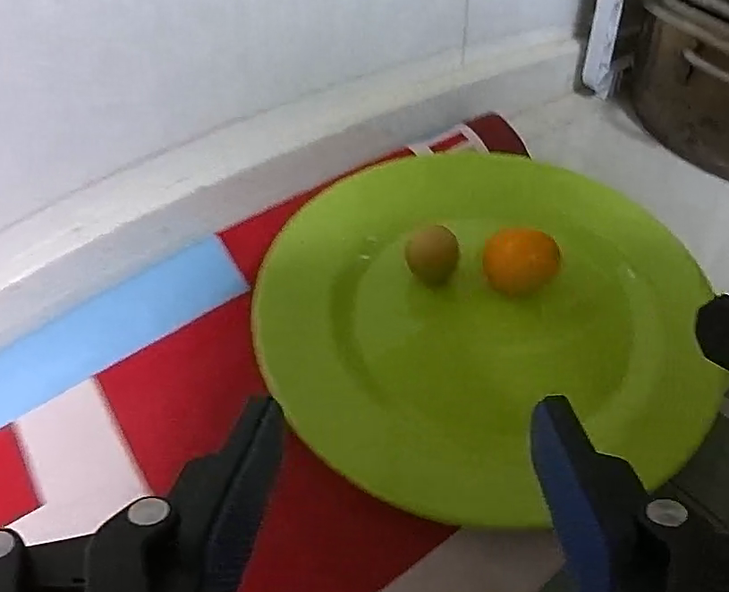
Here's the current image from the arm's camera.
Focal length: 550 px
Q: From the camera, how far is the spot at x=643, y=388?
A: 215 millimetres
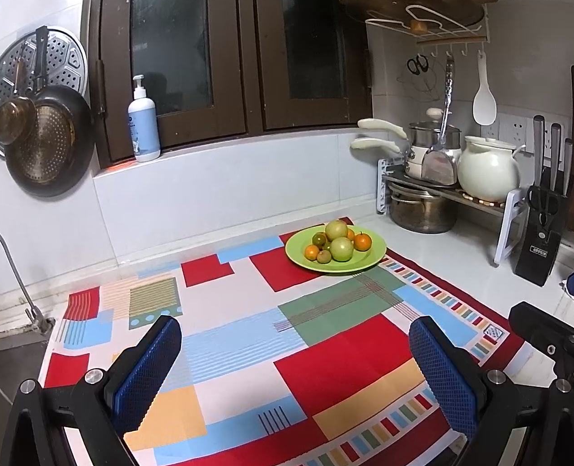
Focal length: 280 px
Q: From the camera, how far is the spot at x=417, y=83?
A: 641 millimetres
